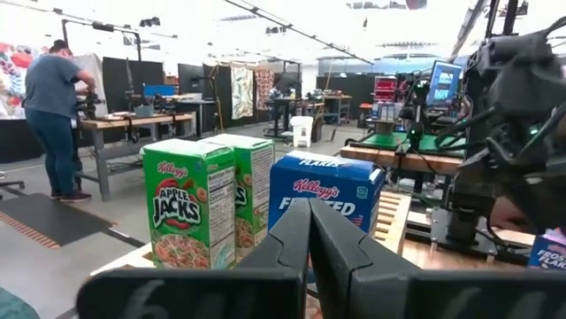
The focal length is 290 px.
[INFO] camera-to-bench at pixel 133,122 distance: 3.16 m
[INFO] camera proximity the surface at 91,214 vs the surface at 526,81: the surface at 526,81
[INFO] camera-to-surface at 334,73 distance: 5.64 m
